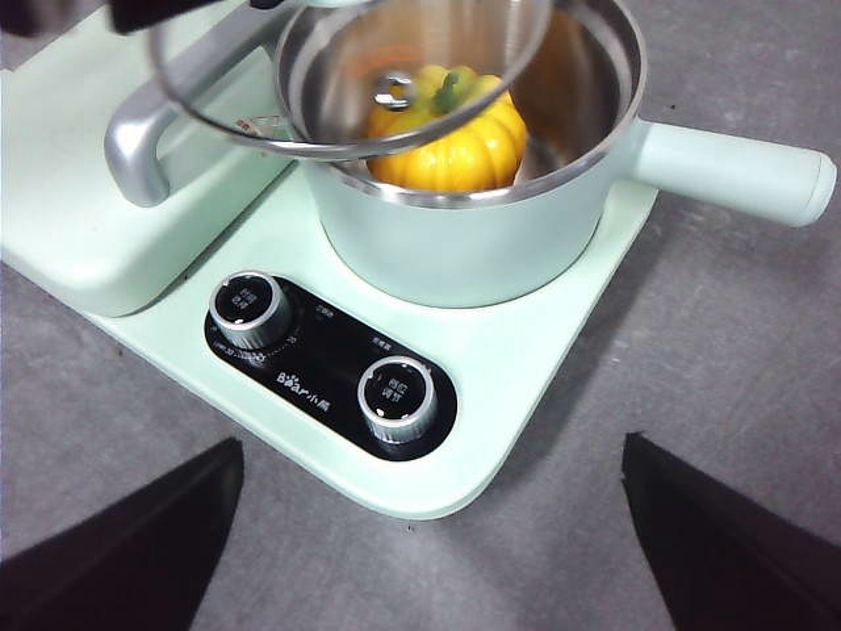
[INFO] alignment offset from the gripper axis to the pumpkin: 0.021 metres to the right and 0.041 metres up
[INFO] fingers-to-lid vertical offset, gripper frame: 0.074 metres up
[INFO] horizontal and vertical TCP correction for the curved grey handle at pixel (138, 124): 0.132 metres to the left and 0.055 metres up
[INFO] the lid L/R of the gripper: left
